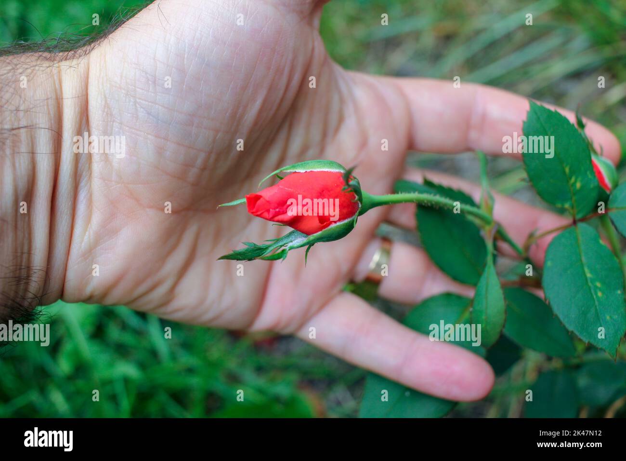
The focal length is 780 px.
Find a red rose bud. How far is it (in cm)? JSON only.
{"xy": [306, 200], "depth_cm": 18.8}
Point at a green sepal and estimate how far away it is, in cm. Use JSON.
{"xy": [290, 243], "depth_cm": 19.5}
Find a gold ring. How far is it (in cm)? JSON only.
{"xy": [379, 262], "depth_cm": 29.7}
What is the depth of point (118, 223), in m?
0.247
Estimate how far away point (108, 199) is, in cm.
24.5
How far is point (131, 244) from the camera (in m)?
0.249
